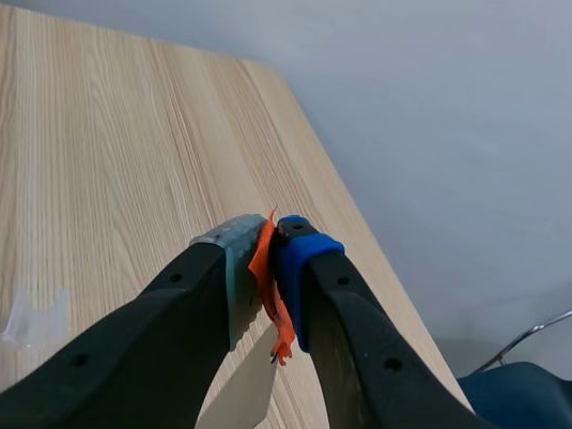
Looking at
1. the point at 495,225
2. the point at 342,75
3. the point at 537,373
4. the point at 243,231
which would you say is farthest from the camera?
the point at 537,373

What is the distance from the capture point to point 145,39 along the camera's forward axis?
641 millimetres

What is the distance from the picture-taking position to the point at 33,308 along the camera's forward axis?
1.059ft

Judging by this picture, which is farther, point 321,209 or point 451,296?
point 451,296

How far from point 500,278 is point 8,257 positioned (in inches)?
38.16

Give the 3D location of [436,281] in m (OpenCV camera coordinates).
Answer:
(0.375, 0.168, 1.016)

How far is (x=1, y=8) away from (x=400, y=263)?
0.868 m

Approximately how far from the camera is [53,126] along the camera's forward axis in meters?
0.452

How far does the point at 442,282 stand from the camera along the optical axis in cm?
101.3

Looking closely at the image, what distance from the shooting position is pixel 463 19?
0.641m

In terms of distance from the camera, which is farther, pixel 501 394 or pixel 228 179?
pixel 501 394

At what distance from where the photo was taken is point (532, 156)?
757 mm

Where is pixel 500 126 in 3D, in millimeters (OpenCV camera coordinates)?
(390, -159, 736)

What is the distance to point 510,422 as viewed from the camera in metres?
0.852

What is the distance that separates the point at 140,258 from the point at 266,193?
0.604ft

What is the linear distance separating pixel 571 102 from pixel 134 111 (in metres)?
0.691

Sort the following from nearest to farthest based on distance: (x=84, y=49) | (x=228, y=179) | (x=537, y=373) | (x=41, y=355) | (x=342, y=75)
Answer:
(x=41, y=355)
(x=228, y=179)
(x=84, y=49)
(x=342, y=75)
(x=537, y=373)

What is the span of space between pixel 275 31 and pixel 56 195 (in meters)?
0.474

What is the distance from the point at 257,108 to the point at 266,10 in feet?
0.599

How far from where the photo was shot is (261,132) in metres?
0.607

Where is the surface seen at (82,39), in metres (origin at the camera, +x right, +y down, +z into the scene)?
(-0.272, -0.235, 0.576)

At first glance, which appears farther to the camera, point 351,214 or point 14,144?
point 351,214

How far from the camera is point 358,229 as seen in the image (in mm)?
548
